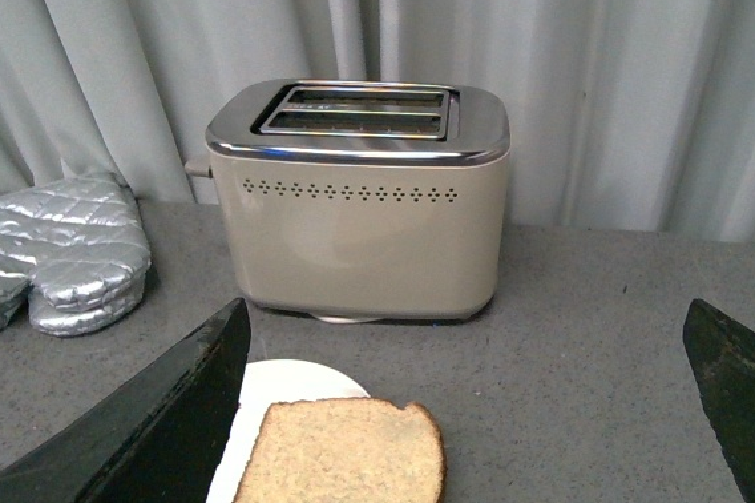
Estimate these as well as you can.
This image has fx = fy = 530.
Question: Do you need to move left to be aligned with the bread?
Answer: yes

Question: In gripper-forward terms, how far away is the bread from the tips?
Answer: 139 millimeters

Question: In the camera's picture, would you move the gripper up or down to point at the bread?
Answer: down

